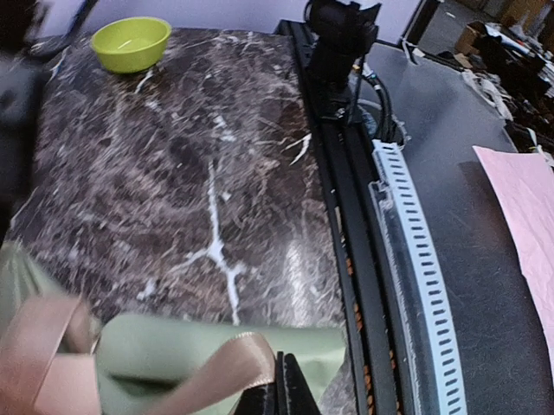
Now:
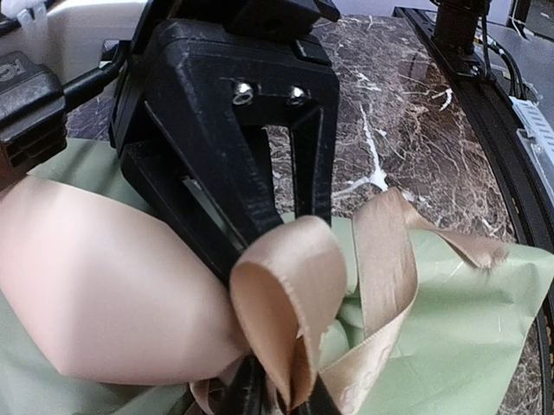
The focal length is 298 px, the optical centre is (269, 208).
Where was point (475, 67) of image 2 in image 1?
[341, 110]
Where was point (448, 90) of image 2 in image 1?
[307, 136]
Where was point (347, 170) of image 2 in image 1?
[187, 242]
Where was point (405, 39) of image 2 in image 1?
[278, 67]
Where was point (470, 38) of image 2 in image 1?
[345, 72]
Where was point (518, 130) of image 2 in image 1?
[371, 184]
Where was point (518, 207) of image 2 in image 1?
[352, 267]
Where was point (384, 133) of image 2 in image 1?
[228, 197]
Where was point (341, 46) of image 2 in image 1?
[208, 77]
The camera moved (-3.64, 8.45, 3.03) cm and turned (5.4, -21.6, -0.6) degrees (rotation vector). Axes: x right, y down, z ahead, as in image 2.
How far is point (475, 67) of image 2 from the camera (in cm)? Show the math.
In image 1: (341, 110)
Lens distortion: too large to triangulate
Depth by eye ≈ 28.7 cm
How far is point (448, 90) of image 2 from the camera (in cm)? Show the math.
In image 1: (307, 136)
Lens distortion: too large to triangulate
Depth by eye ≈ 28.6 cm
